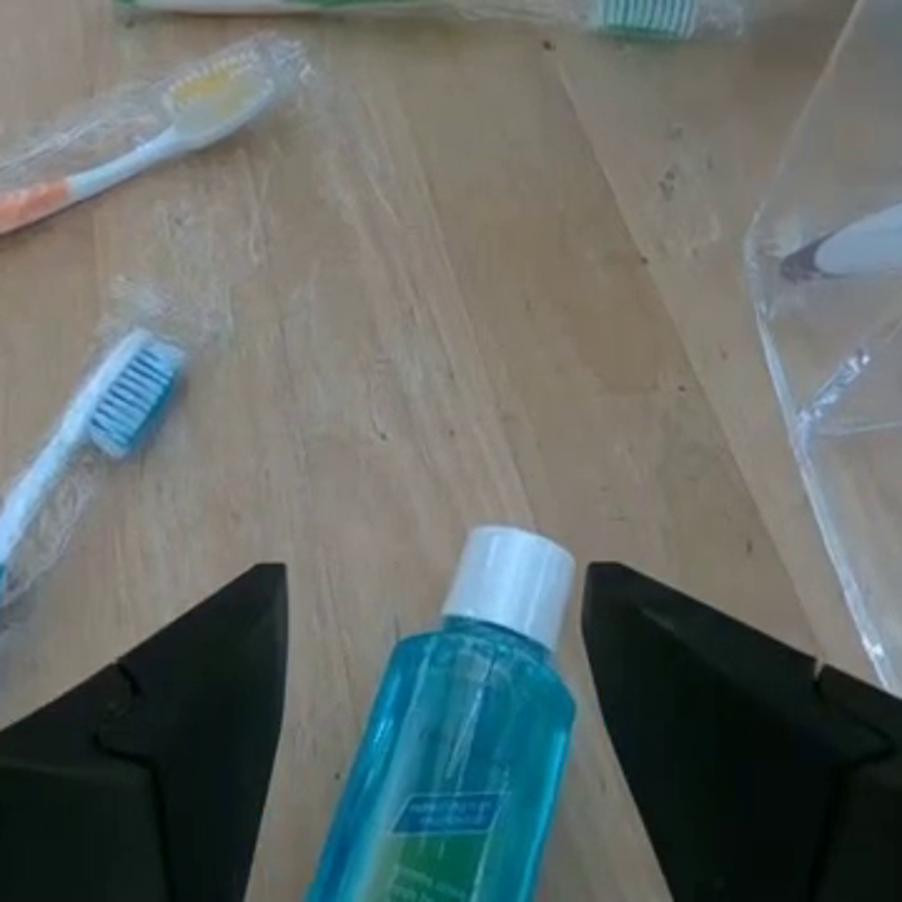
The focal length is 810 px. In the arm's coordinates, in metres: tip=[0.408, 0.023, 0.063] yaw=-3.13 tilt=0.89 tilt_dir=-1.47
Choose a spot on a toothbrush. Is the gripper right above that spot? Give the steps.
Toothbrush: pixel (116, 409)
Where the gripper would land: (442, 669)
Error right in the image ≈ -0.071 m
Error up in the image ≈ 0.064 m
Image right, in the arm's axes = (cos(yaw), sin(yaw)) = (cos(-3.13), sin(-3.13)) = (-1.000, -0.012)
Image up, in the arm's axes = (-sin(yaw), cos(yaw)) = (0.012, -1.000)
Move = error right × image right + error up × image up = -0.071 × (-1.000, -0.012) + 0.064 × (0.012, -1.000) = (0.072, -0.063) m
Goal = tip + move = (0.408, 0.023) + (0.072, -0.063) = (0.480, -0.040) m
Distance to move = √(0.072² + (-0.063)²) = 0.096 m
Lined up (within 0.02 m)? 0.096 ≥ 0.02, so no
